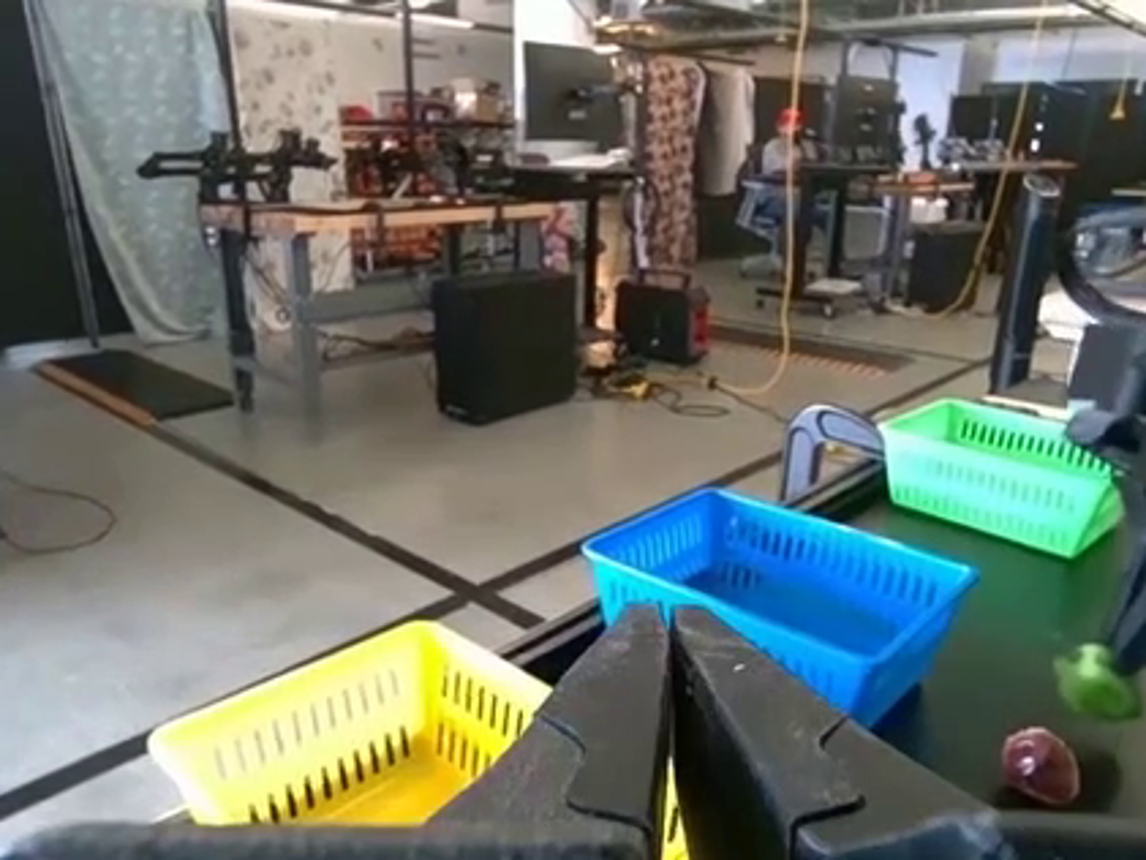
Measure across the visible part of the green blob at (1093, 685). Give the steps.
Actual span ≈ 3.5 cm
Opposite edges: (1069, 651), (1118, 720)
Span in pixels = √((1118 − 1069)² + (720 − 651)²) = 85 px
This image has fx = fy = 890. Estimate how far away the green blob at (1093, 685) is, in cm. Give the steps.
Distance from the camera = focal length × actual span ÷ span in pixels = 890 × 3.5 ÷ 85 = 36.6 cm
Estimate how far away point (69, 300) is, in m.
4.447
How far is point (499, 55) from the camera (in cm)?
498.4
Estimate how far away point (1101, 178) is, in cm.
480.9
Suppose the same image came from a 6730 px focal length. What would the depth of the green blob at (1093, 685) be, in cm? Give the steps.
Distance from the camera = focal length × actual span ÷ span in pixels = 6730 × 3.5 ÷ 85 = 277.1 cm
